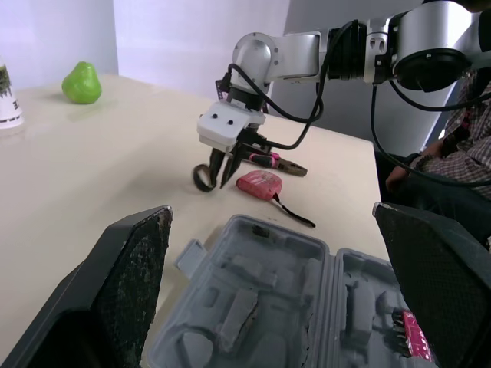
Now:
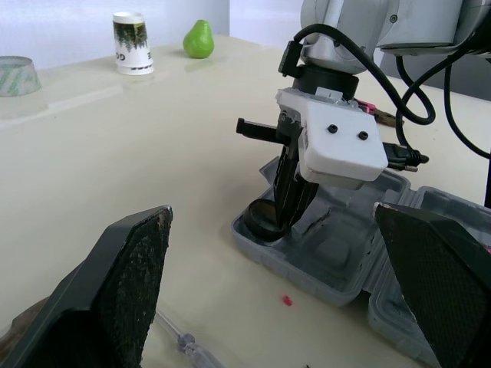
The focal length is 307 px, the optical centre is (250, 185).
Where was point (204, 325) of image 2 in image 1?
out of view
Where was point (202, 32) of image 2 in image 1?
[86, 76]
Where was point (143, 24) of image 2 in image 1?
[2, 69]
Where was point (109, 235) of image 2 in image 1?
on the gripper
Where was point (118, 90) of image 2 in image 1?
out of view
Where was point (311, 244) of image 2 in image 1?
[245, 350]
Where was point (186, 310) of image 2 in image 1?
out of view
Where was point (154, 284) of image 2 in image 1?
on the gripper
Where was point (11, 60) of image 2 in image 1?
out of view
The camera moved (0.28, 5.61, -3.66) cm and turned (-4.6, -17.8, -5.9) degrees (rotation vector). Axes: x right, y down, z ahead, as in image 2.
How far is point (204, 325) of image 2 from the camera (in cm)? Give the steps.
Same point in image 1: out of view, so can't triangulate
Estimated depth ≈ 20.7 cm
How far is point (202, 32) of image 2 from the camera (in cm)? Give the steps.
Same point in image 1: (86, 76)
Lens distortion: small
Corrected for the turn = (86, 76) rotated by (4.6, 17.8, 5.9) degrees = (203, 49)
Parallax in y = 49 - 32 = 17 px
Pixels from centre = 49 - 185 = -136 px
Depth = (focal length · move down - pixels from centre · move ahead) / parallax = (307 · 5.61 - (-136) · (-3.66)) / 17 = (1722.27 - 497.76) / 17 = 1224.51 / 17 = 72.0 cm
